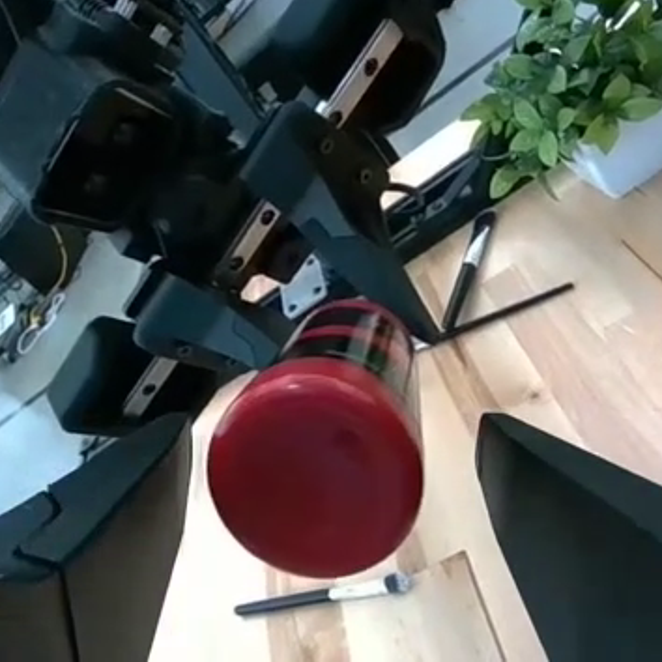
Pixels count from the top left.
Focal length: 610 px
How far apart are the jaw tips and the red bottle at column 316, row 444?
21 millimeters
